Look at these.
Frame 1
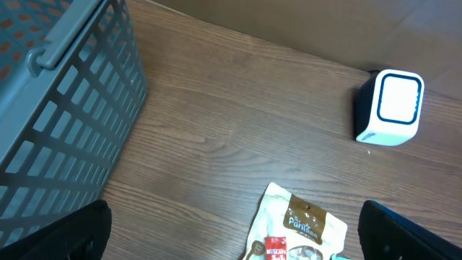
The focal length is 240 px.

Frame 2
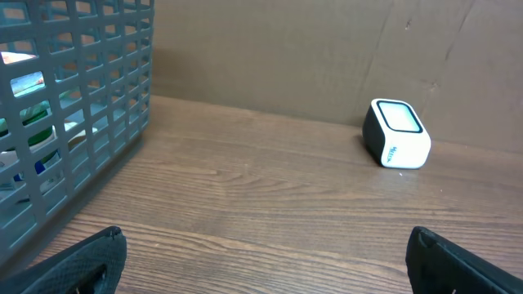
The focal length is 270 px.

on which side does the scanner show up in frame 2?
Right.
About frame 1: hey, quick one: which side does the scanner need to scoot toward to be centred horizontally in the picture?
Left.
